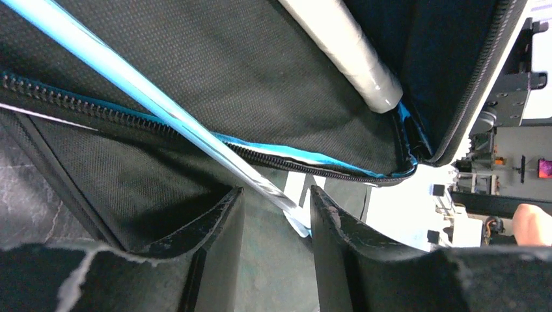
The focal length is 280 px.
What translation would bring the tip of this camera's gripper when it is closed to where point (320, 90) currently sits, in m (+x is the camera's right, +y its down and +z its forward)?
(0.027, -0.061, 0.029)

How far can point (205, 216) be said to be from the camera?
10.0cm

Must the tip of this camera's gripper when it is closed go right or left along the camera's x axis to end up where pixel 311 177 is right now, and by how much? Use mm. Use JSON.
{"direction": "right", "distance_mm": 23}

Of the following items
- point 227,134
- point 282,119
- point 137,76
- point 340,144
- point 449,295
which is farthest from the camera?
point 340,144

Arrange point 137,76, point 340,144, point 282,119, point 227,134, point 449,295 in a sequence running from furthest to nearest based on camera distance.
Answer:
point 340,144 → point 282,119 → point 227,134 → point 137,76 → point 449,295

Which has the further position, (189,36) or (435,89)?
(435,89)

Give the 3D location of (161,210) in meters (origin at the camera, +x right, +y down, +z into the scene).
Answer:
(-0.051, 0.023, 0.120)

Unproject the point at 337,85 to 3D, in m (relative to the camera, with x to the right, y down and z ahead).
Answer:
(0.039, -0.049, 0.192)

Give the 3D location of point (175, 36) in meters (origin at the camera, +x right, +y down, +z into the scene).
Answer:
(-0.041, -0.047, 0.109)

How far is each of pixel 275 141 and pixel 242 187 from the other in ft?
0.098

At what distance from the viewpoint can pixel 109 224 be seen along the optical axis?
0.108m

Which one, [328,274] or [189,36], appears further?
[189,36]

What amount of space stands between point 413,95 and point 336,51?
6.8cm

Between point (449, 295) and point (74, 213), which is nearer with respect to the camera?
point (449, 295)

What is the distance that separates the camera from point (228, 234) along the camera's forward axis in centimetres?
9.8

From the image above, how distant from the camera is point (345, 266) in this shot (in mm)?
65

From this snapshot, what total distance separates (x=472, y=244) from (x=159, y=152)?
97.7 cm

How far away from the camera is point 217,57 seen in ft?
0.409

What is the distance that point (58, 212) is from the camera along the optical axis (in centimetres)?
10.9

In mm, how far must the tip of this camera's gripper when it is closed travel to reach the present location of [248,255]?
40

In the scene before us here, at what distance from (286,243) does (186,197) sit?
3.12 inches

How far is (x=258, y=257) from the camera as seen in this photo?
0.162 m

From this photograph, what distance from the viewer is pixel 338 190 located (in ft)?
0.775

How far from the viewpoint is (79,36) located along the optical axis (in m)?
0.073

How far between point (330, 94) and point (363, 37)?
39 millimetres

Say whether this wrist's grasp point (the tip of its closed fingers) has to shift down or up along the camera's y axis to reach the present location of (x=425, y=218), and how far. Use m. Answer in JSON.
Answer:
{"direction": "down", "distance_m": 0.121}
